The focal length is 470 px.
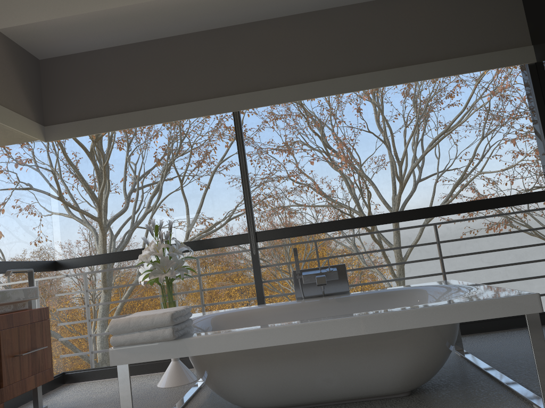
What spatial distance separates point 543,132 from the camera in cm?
398

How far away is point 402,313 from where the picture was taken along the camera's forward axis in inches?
82.5

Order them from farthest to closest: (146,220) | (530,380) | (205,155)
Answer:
(205,155) → (146,220) → (530,380)

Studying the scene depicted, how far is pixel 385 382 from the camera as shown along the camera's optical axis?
7.86ft

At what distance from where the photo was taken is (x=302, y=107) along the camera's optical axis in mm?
16956

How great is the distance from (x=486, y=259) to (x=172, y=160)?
1220 cm

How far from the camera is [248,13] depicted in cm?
418

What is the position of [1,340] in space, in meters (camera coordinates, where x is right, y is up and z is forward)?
(-1.55, -0.81, 2.70)

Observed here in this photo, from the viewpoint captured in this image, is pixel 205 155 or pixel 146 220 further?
pixel 205 155

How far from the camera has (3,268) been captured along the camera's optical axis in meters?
3.55

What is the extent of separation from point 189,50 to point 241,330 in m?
3.01

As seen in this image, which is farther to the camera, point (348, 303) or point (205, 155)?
point (205, 155)

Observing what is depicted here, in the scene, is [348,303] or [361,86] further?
[361,86]

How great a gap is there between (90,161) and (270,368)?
5355mm

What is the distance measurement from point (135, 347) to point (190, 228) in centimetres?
1454

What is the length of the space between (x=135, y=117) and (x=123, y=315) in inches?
186

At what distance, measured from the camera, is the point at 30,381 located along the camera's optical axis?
2.90 m

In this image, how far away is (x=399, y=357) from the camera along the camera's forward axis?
7.63 ft

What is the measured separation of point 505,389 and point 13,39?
448 centimetres

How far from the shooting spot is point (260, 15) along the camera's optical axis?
4.25 m

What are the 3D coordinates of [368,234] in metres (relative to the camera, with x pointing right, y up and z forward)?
(1.44, -0.53, 7.13)

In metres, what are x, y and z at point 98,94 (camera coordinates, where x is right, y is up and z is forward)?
(-1.62, 0.98, 4.40)

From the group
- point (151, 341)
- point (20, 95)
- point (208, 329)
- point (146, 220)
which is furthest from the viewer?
point (146, 220)
